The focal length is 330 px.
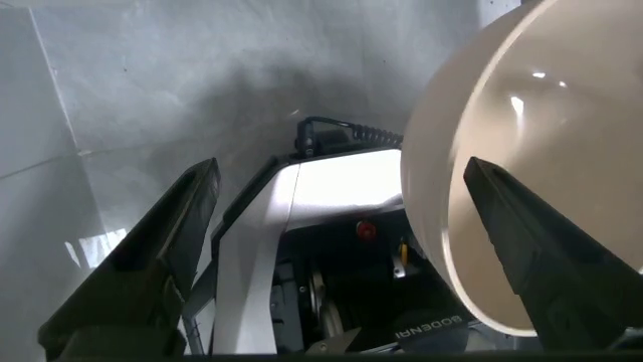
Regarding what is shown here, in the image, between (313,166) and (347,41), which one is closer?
(313,166)

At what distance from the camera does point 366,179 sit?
46.4 cm

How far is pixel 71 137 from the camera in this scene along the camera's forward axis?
0.566 m

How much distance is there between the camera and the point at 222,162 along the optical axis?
64.4cm

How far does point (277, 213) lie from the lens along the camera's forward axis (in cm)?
46.3

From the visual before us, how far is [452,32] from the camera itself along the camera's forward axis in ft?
2.177

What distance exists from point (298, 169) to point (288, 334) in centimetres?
28.9

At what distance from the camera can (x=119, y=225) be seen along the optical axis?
648mm

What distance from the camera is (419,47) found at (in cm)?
65.9

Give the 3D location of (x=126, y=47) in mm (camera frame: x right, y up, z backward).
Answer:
(-322, 228, -541)

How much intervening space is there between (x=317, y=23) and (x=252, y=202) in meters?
0.362

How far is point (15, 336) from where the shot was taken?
1.301 ft

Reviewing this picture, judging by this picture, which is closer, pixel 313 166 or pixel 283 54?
pixel 313 166

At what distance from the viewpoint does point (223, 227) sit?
1.558ft

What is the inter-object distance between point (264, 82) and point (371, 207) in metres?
0.314

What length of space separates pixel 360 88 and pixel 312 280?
1.256ft

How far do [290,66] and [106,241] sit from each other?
49.8 centimetres

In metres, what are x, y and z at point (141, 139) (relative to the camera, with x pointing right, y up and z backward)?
(-0.327, 0.083, -0.598)

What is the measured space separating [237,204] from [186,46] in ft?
0.991

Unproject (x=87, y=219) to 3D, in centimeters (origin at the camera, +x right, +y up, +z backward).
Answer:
(-41.9, -6.4, -58.7)

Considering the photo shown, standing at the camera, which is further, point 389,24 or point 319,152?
point 389,24
